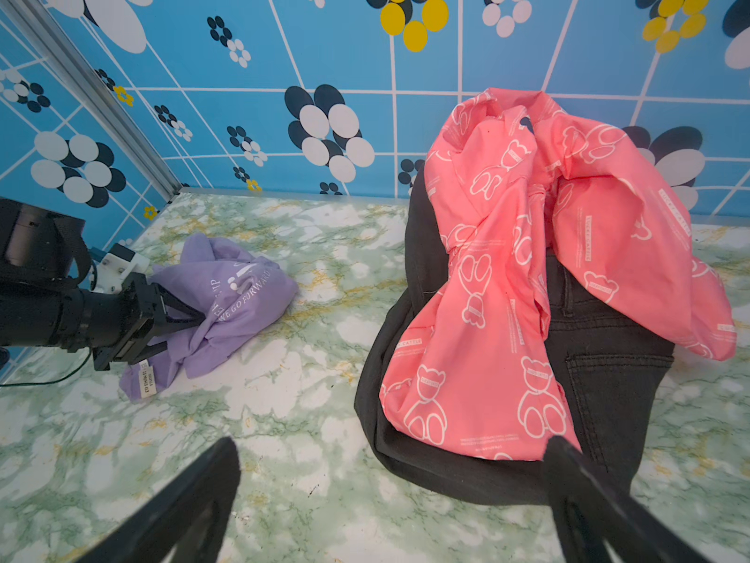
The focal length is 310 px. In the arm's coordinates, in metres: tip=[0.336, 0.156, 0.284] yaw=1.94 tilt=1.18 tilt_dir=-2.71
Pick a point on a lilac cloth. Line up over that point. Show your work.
Lilac cloth: at (231, 301)
Where the gripper would land: (427, 526)
Gap right in the image: about -0.230 m
Gap up in the image: about 0.219 m
Image right, in the arm's axes = (cos(yaw), sin(yaw)) = (cos(1.94), sin(1.94)) = (-0.361, 0.933)
Image up, in the arm's axes = (-sin(yaw), cos(yaw)) = (-0.933, -0.361)
Move = gap right * image right + gap up * image up = -0.230 * (-0.361, 0.933) + 0.219 * (-0.933, -0.361) = (-0.121, -0.294) m
Goal = tip + move = (0.336, 0.156) + (-0.121, -0.294) = (0.215, -0.138) m
Distance to move = sqrt((-0.121)^2 + (-0.294)^2) = 0.318 m
Lined up to begin with (within 0.02 m)? 0.318 >= 0.02, so no
